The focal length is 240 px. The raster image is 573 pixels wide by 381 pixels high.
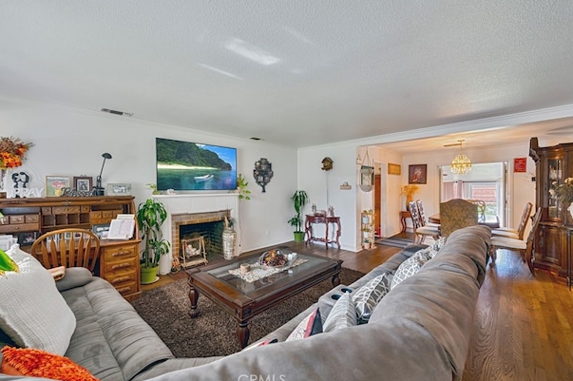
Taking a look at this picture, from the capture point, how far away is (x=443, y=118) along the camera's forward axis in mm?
3370

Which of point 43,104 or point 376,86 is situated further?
point 43,104

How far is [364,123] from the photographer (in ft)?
11.8

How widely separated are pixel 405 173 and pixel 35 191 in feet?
25.1

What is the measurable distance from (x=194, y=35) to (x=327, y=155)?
4.17m

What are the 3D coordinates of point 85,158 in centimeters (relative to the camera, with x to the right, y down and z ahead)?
(-257, -42, 306)

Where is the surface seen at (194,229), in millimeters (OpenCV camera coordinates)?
(-1690, 710, 4405)

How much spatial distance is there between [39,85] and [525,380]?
4.58 meters

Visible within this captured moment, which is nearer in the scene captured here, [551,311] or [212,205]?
[551,311]

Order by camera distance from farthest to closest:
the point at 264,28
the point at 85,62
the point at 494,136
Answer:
the point at 494,136
the point at 85,62
the point at 264,28

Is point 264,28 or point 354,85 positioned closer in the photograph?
point 264,28

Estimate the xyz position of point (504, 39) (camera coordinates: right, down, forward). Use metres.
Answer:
(1.45, -1.01, 1.59)

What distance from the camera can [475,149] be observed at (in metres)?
5.90

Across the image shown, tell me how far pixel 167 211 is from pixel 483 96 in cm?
430

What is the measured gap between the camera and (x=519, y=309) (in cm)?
253

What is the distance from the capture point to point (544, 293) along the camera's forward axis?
289 cm

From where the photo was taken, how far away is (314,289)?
304 centimetres

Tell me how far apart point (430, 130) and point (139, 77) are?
4.09 m

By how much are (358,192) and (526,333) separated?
3.18 meters

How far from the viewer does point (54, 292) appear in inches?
57.2

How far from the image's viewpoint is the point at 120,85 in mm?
2264

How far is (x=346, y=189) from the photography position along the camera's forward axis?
5079 millimetres

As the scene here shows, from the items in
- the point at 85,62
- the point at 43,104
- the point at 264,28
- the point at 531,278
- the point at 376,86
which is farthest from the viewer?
the point at 531,278
